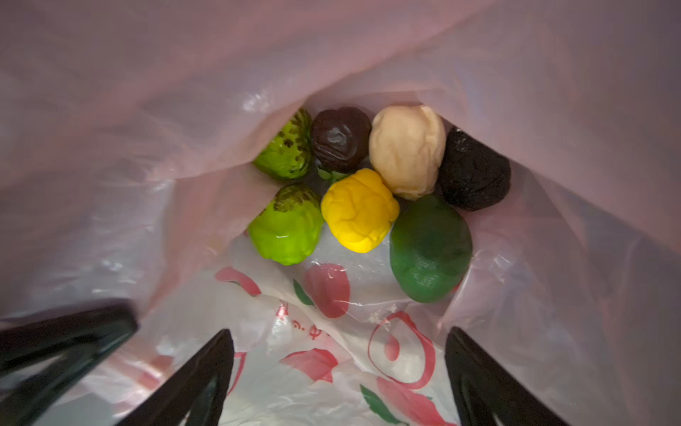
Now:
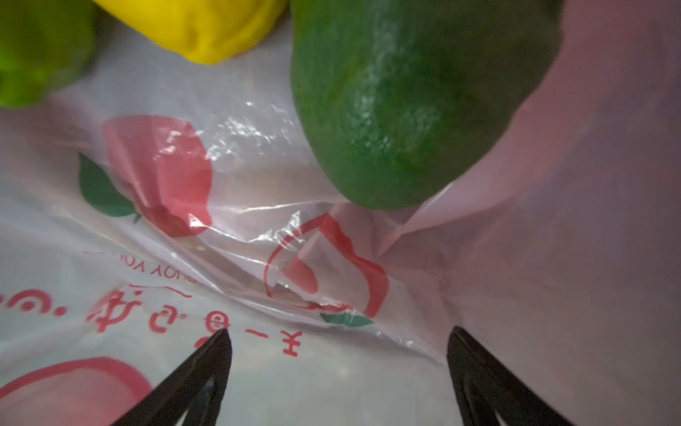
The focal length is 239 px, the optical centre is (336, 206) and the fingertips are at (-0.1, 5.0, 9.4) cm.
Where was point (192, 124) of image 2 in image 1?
[343, 266]
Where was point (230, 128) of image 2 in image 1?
[358, 267]
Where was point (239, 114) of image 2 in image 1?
[362, 262]
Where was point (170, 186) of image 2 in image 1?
[331, 292]
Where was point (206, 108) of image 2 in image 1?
[348, 260]
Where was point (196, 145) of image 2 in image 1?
[343, 274]
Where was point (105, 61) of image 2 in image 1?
[317, 246]
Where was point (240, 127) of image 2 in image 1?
[362, 267]
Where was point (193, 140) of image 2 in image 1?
[342, 272]
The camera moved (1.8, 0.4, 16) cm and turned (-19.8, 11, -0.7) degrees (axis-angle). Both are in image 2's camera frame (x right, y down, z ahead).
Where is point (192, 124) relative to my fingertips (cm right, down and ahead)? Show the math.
Same point in image 1: (343, 266)
Lens distortion: small
Without the rotation = (343, 266) rotated by (19.8, -11, 0.7) degrees = (296, 182)
Disparity in x = 296 - 192 = 104 px
Pixels from centre = 296 - 336 = -40 px
Depth = (focal length * move right - pixels from centre * move ahead) / disparity = (239 * 1.8 - (-40) * 16) / 104 = (430.2 - (-640)) / 104 = 1070.2 / 104 = 10.3 cm
Right of the camera ~ -6.2 cm
Down from the camera ~ -3.3 cm
From the fingertips = (right, down, depth) - fingertips = (-6.2, -3.3, 10.3) - (-0.1, 5.0, 9.4) = (-6.1, -8.3, 0.9) cm
Between the fingers? no
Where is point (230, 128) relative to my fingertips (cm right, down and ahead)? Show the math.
Same point in image 1: (358, 267)
Lens distortion: small
Without the rotation = (358, 267) rotated by (19.8, -11, 0.7) degrees = (311, 183)
Disparity in x = 311 - 230 = 81 px
Pixels from centre = 311 - 336 = -25 px
Depth = (focal length * move right - pixels from centre * move ahead) / disparity = (239 * 1.8 - (-25) * 16) / 81 = (430.2 - (-400)) / 81 = 830.2 / 81 = 10.2 cm
Right of the camera ~ -4.6 cm
Down from the camera ~ -3.1 cm
From the fingertips = (right, down, depth) - fingertips = (-4.6, -3.1, 10.2) - (-0.1, 5.0, 9.4) = (-4.5, -8.1, 0.8) cm
Between the fingers? no
